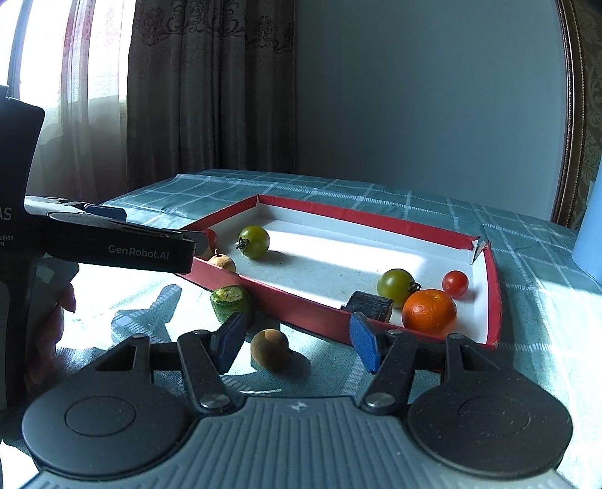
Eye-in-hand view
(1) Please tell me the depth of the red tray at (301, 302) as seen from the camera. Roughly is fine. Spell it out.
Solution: twenty centimetres
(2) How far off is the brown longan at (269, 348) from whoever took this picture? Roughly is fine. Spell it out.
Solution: seventeen centimetres
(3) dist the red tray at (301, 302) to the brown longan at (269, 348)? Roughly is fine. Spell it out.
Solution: four centimetres
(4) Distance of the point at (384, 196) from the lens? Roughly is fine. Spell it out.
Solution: fifty-four centimetres
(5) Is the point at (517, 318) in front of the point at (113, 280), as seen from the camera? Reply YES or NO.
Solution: YES
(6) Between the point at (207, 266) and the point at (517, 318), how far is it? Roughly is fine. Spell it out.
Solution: twenty-nine centimetres
